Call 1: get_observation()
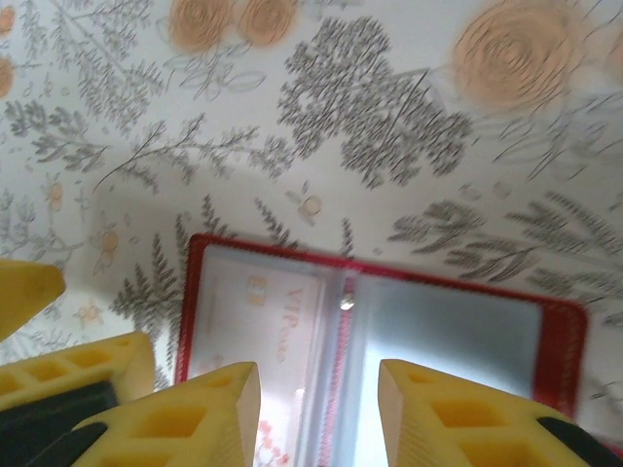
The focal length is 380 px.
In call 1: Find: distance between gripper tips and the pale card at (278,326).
0.063 m.
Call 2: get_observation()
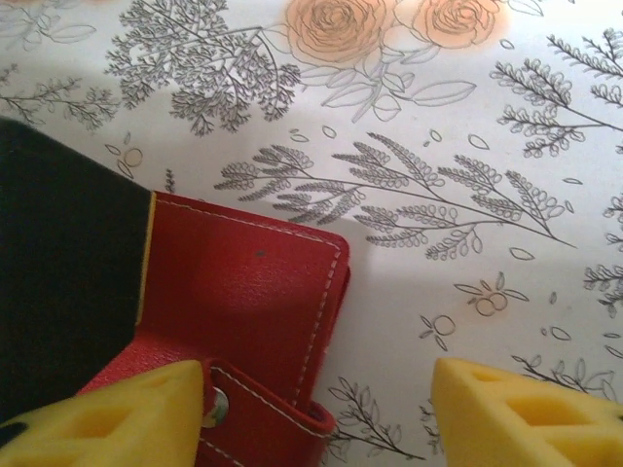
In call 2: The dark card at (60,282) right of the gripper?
Nope.
